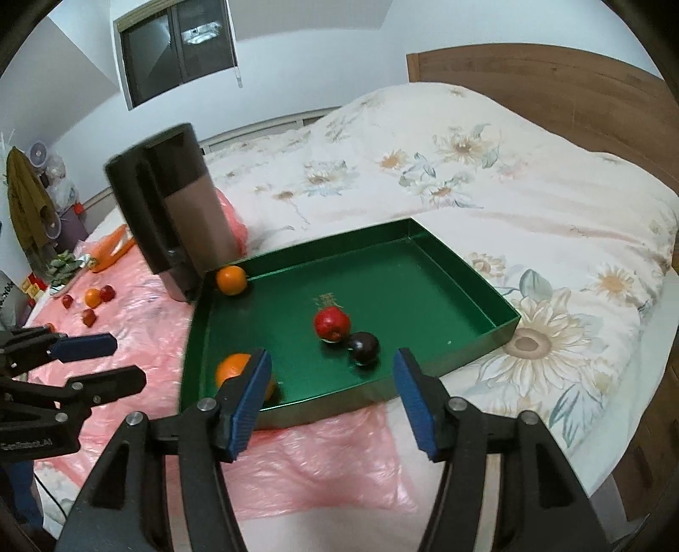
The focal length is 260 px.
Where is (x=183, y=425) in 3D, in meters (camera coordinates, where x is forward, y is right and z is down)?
(0.063, -0.046, 0.043)

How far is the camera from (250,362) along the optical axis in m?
0.105

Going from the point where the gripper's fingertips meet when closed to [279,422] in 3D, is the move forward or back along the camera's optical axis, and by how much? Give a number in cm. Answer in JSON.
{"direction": "forward", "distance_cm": 4.5}

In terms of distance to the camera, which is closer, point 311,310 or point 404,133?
point 311,310

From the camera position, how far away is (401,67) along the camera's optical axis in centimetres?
152.2

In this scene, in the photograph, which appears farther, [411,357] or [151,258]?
[151,258]

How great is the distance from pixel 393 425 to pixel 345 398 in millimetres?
43

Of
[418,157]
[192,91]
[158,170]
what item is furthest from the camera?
[192,91]

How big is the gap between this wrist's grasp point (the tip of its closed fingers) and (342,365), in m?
0.098

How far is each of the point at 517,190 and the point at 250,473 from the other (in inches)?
22.87

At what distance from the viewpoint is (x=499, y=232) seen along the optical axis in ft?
1.065

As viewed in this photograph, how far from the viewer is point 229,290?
11.97 inches

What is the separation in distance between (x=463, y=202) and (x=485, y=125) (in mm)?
345

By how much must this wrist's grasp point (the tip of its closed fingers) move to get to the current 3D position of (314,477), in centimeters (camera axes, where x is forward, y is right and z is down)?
(1.1, -1.3, 9.2)

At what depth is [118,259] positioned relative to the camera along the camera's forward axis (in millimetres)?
486

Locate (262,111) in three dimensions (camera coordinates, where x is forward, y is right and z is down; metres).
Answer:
(1.600, -0.527, -1.307)

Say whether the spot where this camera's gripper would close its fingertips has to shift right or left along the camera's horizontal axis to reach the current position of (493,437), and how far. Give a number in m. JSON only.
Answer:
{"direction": "right", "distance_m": 0.050}

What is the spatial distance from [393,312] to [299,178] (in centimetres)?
47.4

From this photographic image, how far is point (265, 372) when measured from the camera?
0.109 meters

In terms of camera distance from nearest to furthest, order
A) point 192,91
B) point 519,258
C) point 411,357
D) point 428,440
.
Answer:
point 428,440
point 411,357
point 519,258
point 192,91

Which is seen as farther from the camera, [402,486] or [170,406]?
[170,406]

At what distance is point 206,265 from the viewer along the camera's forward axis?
335 mm

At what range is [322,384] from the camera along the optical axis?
0.681 feet

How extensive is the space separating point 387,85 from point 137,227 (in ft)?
7.239

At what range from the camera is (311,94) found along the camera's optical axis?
159.9 centimetres

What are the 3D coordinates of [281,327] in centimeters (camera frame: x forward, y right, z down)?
(26.7, -5.3, 4.4)

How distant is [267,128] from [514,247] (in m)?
1.967
